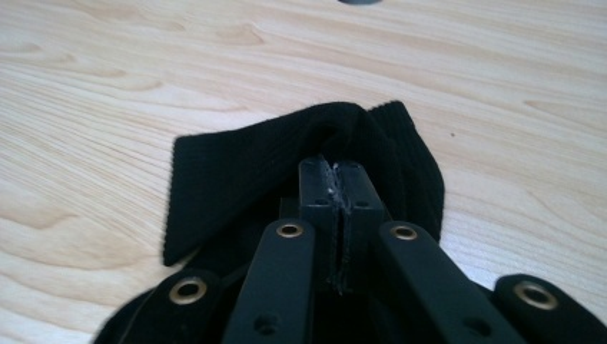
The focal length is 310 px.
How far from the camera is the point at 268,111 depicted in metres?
0.188

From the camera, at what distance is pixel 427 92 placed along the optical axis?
0.189 meters

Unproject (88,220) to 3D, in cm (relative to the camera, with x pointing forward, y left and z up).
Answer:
(15.7, 10.9, -2.4)

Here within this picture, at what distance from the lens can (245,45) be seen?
22.4 centimetres

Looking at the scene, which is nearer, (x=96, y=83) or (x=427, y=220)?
(x=427, y=220)

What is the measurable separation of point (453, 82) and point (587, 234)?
0.105m

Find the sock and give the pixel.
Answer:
(236, 172)

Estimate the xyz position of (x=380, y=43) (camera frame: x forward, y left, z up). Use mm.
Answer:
(216, -54, 89)

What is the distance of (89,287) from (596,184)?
0.797ft

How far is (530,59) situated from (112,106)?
0.888 ft

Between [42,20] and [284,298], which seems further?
[42,20]

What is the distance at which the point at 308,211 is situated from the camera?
80 millimetres

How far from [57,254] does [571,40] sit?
12.88 inches

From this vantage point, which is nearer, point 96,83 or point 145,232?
point 145,232

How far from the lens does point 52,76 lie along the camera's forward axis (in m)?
0.218

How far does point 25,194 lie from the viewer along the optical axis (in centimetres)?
16.7

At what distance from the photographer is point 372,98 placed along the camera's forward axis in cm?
18.9

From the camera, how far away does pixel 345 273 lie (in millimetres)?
83
